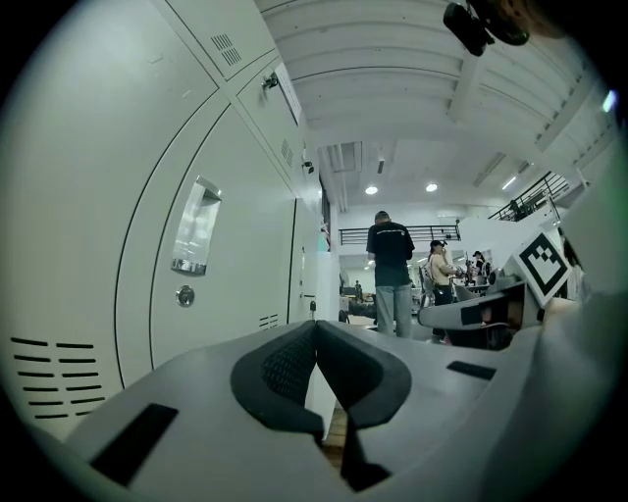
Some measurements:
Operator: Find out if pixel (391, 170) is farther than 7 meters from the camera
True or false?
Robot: False.
